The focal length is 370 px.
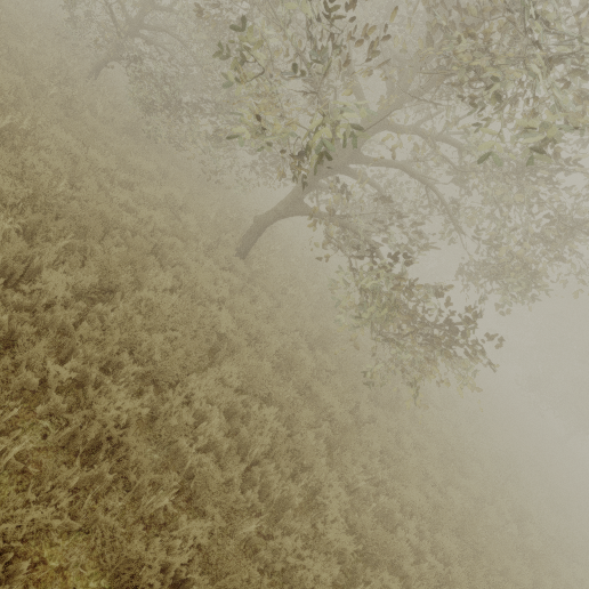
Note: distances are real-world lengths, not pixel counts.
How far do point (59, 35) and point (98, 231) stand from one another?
12.7m

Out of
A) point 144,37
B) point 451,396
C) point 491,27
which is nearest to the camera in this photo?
point 491,27

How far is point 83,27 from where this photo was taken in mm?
12620

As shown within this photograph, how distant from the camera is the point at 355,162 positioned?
30.6ft

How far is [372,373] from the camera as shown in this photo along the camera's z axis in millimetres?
8579

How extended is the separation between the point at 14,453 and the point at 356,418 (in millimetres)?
7295

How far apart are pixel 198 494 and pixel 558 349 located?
112 ft

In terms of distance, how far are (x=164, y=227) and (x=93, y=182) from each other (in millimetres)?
1836

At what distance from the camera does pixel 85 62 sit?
12.4 m

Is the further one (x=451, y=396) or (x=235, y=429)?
(x=451, y=396)

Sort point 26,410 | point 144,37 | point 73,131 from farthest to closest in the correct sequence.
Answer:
point 144,37 → point 73,131 → point 26,410

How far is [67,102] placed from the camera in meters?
9.13

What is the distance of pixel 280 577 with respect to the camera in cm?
477

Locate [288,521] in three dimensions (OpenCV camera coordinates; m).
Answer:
(-0.09, 3.06, 5.22)

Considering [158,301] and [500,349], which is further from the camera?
[500,349]

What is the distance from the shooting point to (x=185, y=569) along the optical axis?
3.76 m

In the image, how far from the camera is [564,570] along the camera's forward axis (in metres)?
10.7

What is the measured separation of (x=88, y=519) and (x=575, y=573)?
1388 centimetres

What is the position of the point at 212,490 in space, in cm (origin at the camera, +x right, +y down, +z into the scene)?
(-96, 227, 445)

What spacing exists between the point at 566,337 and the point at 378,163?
95.0ft

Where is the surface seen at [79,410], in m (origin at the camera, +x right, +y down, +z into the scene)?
(-2.34, 1.24, 4.05)

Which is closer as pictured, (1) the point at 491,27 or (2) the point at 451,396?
(1) the point at 491,27

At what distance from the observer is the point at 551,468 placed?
19538mm
